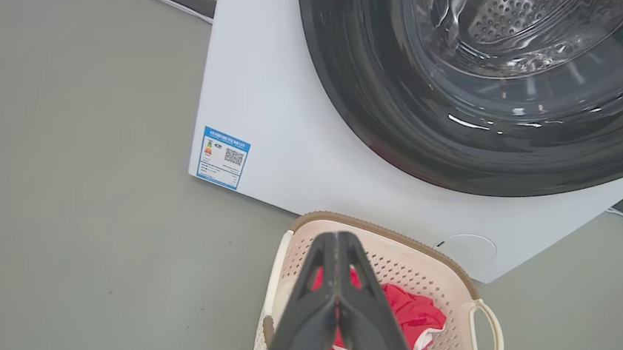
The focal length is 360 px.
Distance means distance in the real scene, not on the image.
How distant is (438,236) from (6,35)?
0.859m

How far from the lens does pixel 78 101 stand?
26.75 inches

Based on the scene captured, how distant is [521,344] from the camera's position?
0.661 meters

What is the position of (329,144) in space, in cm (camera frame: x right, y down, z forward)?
(2.8, -4.5, 56.4)

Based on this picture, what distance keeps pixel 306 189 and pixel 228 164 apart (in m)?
0.137

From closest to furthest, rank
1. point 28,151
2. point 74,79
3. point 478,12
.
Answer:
point 478,12 < point 28,151 < point 74,79

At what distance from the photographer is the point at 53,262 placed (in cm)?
48.5

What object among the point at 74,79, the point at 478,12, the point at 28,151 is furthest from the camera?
the point at 74,79

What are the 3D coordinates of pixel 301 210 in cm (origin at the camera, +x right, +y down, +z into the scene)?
(-1.7, 6.5, 66.3)

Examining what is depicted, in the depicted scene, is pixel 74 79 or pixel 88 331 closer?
pixel 88 331

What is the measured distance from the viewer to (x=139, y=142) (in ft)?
2.220

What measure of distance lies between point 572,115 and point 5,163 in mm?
787

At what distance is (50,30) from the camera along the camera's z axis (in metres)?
0.769

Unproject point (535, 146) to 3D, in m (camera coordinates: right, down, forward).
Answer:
(0.300, -0.040, 0.468)

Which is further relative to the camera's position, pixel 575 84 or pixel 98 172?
pixel 98 172

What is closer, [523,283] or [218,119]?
[218,119]

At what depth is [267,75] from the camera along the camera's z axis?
52.3 cm

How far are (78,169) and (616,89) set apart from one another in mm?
763

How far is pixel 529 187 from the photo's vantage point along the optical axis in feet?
1.585

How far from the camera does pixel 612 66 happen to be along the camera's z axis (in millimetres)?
423

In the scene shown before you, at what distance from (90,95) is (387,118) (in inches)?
21.49

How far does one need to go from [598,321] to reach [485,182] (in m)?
0.603

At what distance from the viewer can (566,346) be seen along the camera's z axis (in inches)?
27.05
